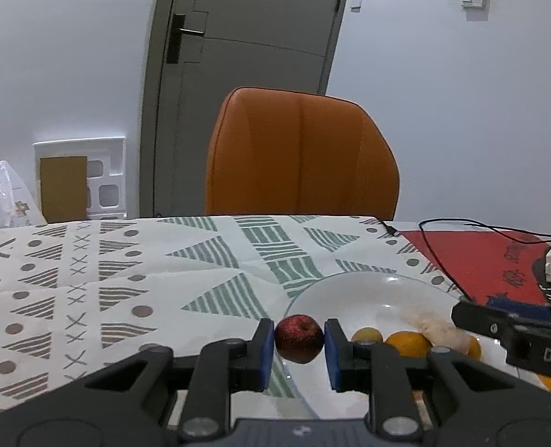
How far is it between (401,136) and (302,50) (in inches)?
28.28

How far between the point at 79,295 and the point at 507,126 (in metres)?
1.010

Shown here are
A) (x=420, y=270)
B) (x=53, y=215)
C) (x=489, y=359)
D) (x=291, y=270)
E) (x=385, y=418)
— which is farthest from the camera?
(x=53, y=215)

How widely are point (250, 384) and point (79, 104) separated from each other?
1601 millimetres

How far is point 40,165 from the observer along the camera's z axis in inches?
50.36

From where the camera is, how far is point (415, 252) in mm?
438

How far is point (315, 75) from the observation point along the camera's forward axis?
160.9cm

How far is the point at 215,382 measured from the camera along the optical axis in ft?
0.249

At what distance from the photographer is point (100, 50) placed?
1215 millimetres

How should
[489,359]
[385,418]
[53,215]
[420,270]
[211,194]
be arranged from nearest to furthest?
1. [385,418]
2. [489,359]
3. [420,270]
4. [211,194]
5. [53,215]

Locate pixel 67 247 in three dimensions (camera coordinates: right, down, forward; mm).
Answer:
(-240, 23, 339)

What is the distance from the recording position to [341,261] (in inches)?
15.76

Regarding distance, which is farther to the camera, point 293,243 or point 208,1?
point 208,1

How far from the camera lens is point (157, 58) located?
1329 mm

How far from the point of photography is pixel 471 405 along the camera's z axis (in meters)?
0.056

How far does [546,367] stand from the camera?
10.7cm

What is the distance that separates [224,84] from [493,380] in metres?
1.609

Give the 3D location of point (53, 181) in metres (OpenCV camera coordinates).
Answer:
(-1.030, -0.212, 1.332)

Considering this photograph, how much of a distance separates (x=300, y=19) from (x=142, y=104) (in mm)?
841

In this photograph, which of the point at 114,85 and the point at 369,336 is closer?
the point at 369,336

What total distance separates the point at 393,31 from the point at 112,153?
4.352 ft

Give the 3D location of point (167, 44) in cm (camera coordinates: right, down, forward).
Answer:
(-49.0, -79.8, 131.1)

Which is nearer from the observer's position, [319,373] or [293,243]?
[319,373]
